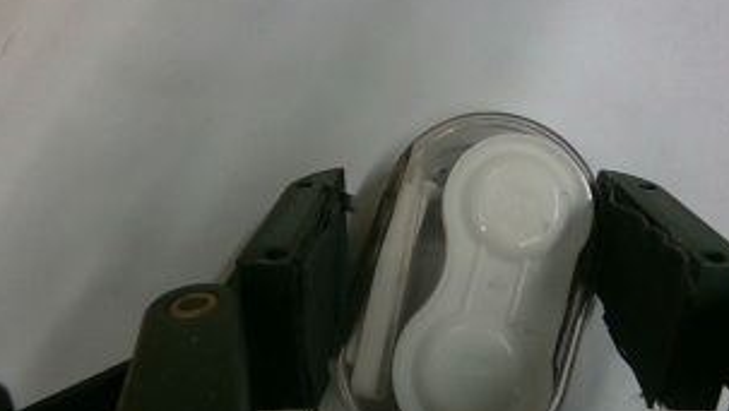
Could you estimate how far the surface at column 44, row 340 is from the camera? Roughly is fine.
107 mm

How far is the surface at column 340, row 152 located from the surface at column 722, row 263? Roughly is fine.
73 mm

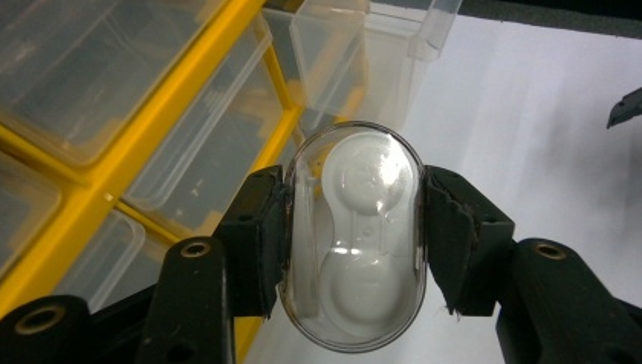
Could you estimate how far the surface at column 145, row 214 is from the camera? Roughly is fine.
146 mm

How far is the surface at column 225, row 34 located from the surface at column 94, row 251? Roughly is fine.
113 mm

